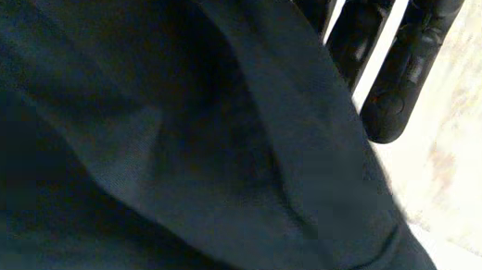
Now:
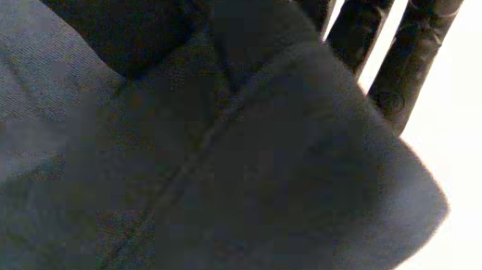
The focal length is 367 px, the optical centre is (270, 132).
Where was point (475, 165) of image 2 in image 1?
out of view
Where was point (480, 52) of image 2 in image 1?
out of view
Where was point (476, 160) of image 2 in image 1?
out of view
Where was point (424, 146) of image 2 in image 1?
out of view
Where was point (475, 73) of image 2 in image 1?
out of view
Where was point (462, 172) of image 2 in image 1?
out of view
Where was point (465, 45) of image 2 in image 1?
out of view
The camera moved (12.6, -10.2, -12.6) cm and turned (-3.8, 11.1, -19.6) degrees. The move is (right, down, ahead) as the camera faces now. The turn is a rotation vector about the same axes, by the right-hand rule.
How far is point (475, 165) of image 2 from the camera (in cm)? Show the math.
Same point in image 1: out of view, so can't triangulate
Estimated depth ≈ 55.2 cm
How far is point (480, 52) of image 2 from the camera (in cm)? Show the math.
Same point in image 1: out of view, so can't triangulate
Estimated depth ≈ 57.1 cm
